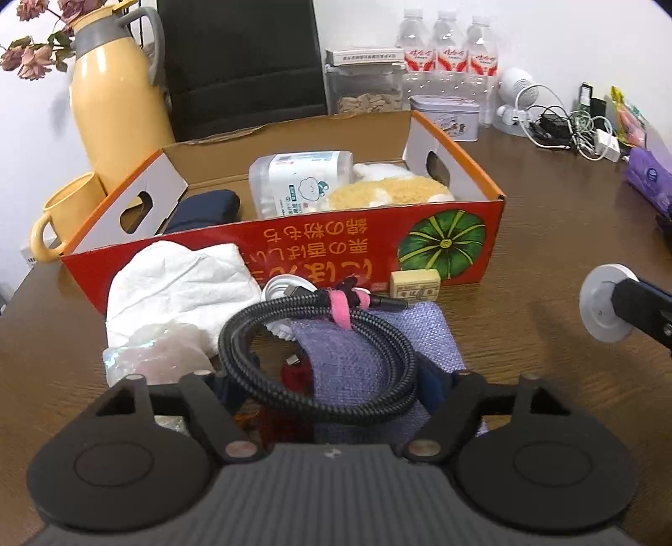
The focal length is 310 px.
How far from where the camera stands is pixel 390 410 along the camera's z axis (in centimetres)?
10.5

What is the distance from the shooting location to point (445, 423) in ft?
0.23

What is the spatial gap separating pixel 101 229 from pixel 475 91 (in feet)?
1.96

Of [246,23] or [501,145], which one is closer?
[246,23]

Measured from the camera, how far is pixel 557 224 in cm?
26.2

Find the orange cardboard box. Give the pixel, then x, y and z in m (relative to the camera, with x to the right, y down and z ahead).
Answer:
[444, 239], at (0.069, -0.025, 0.185)

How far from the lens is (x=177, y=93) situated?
406 millimetres

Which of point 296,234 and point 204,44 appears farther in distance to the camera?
point 204,44

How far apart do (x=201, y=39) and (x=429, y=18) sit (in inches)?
15.12

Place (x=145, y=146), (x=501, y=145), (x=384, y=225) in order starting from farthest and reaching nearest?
(x=501, y=145) → (x=145, y=146) → (x=384, y=225)

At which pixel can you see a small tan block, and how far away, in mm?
(415, 285), 195 mm

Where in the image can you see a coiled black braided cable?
[318,356]

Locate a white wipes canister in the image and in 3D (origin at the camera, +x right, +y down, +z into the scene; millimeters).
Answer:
[300, 181], at (-26, -79, 240)

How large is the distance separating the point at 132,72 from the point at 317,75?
27.1 cm

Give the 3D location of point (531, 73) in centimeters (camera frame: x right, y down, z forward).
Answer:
(40.6, -42.3, 44.0)

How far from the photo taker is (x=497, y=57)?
398mm

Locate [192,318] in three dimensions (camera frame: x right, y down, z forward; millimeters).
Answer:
(-78, 21, 160)

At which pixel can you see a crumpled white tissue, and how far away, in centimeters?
[181, 285], 16.1 centimeters

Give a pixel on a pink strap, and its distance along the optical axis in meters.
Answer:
(340, 308), 0.156 meters

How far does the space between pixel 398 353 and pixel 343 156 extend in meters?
0.17

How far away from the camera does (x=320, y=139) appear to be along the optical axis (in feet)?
1.15

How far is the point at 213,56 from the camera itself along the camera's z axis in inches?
14.62

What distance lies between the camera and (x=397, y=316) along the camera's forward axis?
0.584 feet
